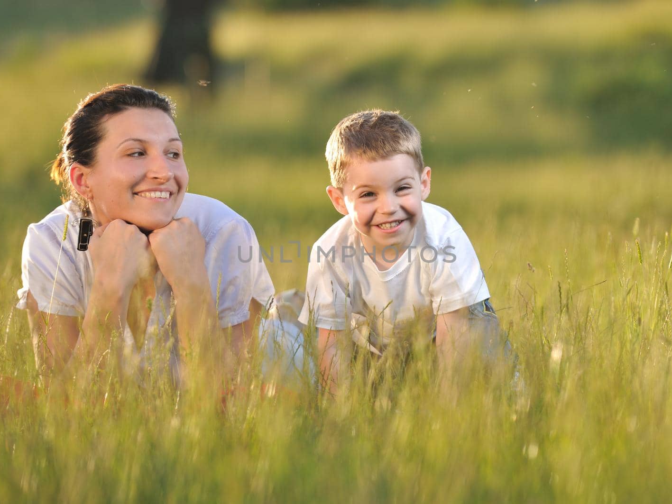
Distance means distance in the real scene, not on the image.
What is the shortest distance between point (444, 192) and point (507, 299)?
42.6 feet

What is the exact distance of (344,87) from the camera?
112ft

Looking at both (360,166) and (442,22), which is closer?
(360,166)

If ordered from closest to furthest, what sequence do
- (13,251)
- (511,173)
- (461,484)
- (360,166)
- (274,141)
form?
(461,484)
(360,166)
(13,251)
(511,173)
(274,141)

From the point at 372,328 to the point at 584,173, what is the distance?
15.2 m

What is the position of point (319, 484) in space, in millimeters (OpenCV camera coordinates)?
(-40, 582, 4461)

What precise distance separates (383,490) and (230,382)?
1696mm

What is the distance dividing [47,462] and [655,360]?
1.87 m

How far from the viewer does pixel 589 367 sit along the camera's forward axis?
18.4 feet

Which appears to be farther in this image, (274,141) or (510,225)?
(274,141)

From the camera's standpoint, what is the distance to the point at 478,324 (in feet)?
22.3

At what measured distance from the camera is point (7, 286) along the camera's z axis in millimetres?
7953

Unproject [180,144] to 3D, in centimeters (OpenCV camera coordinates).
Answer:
(-59, -41, 678)

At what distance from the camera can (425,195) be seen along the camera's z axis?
277 inches

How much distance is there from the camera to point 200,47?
31.0 meters

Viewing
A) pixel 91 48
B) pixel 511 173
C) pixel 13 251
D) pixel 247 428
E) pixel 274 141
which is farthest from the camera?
pixel 91 48

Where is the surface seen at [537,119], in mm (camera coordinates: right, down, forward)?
(3245, -2130, 28734)

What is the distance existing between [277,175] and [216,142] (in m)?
4.17

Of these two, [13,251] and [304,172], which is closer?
[13,251]

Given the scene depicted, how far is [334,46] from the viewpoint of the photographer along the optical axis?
3844cm

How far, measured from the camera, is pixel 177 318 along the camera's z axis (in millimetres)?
6620

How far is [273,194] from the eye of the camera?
68.1 feet

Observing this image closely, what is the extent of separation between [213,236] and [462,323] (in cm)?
114
